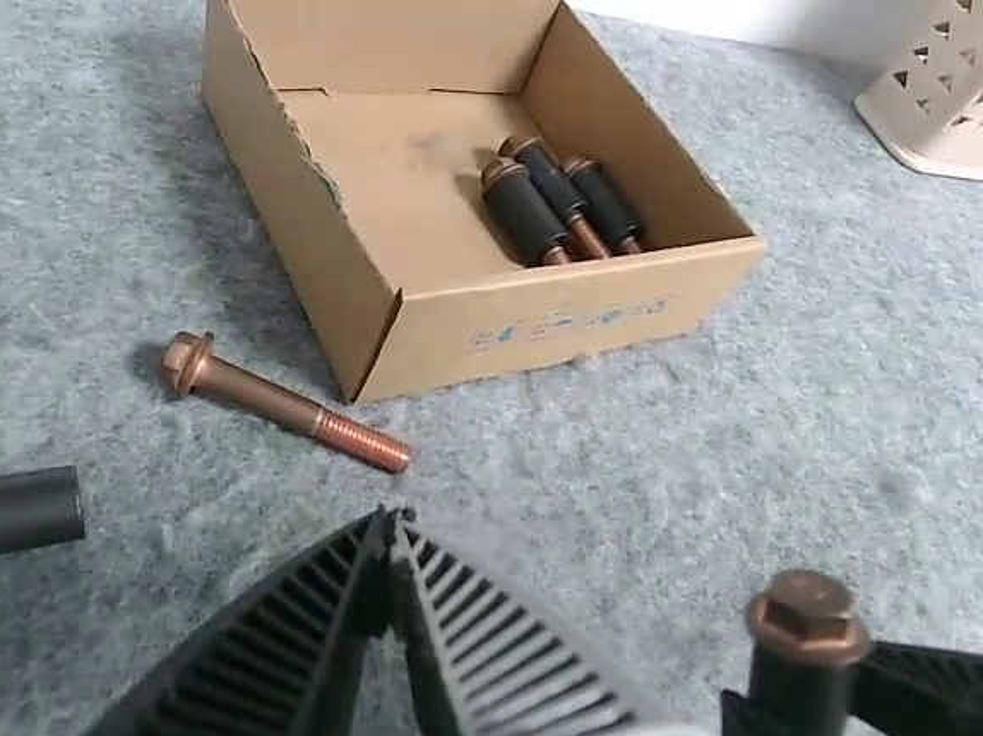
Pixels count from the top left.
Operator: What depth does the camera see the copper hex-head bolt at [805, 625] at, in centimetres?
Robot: 13.3 cm
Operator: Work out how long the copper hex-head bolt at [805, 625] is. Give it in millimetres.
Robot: 27 mm
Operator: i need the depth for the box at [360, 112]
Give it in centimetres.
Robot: 31.9 cm
